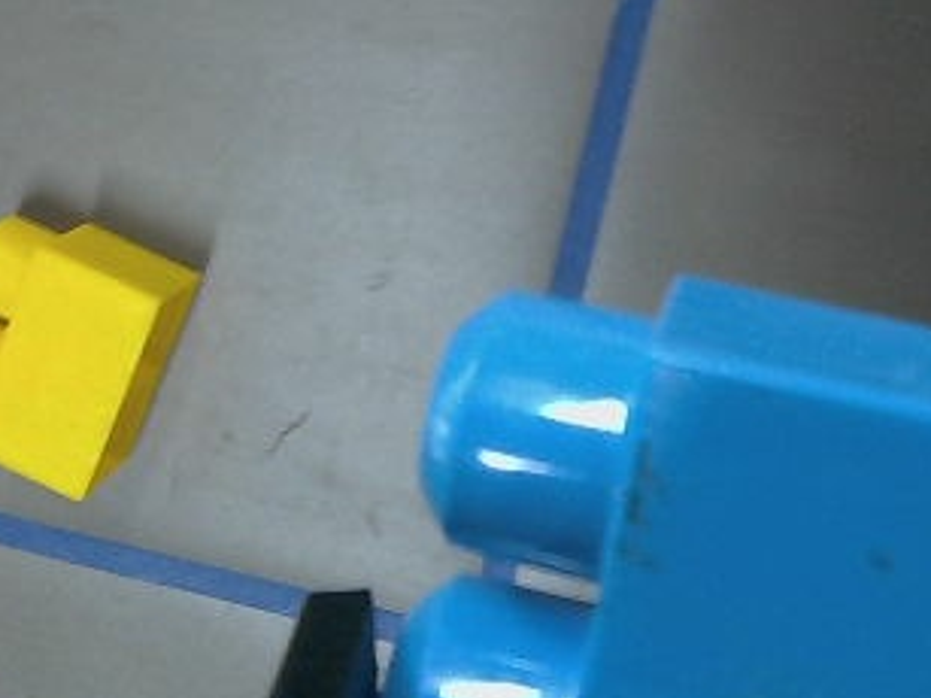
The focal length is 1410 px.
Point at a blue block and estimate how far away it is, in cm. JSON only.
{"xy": [808, 493], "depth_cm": 11.8}
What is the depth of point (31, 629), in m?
0.429
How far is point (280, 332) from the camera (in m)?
0.406
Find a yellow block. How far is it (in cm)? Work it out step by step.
Position in the image: (53, 371)
Edge pixels: (4, 464), (99, 228)
Size in pixels = sqrt((99 - 4)^2 + (464 - 228)^2) = 254 px
Actual size: about 6.9 cm
Depth = focal length * actual size / size in pixels = 1410 * 6.9 / 254 = 38.3 cm
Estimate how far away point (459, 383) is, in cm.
13.5
